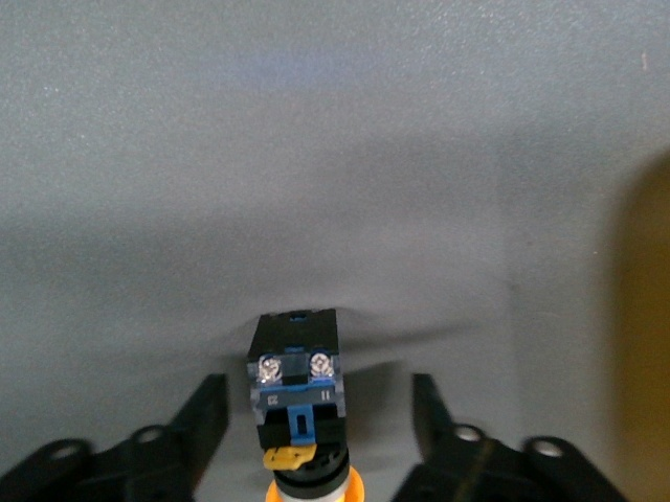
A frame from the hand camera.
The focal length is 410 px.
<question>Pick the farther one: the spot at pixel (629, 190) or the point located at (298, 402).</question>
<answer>It's the spot at pixel (629, 190).</answer>
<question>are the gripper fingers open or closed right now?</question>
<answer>open</answer>
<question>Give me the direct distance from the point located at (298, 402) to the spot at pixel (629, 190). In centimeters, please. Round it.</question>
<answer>My estimate is 15 cm.</answer>
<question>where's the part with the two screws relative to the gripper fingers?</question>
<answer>It's between the two black gripper fingers.</answer>
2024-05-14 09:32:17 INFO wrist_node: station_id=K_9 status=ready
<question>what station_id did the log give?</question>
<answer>The station_id in the log is K_9.</answer>
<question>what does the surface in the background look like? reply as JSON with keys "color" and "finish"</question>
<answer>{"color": "grey", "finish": "smooth, slightly speckled"}</answer>
